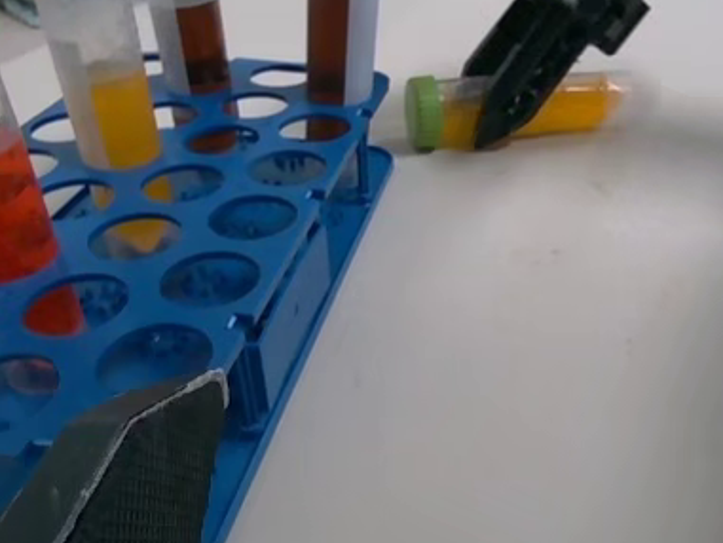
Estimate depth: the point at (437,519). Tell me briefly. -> Roughly 19.2 cm.
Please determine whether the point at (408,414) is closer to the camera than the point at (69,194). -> yep
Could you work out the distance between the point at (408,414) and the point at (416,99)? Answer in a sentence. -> It comes to 19.1 cm.
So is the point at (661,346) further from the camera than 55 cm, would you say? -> nope
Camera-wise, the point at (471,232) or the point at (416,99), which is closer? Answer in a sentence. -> It looks like the point at (471,232) is nearer.
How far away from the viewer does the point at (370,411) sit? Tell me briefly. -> 22.8 cm, roughly.
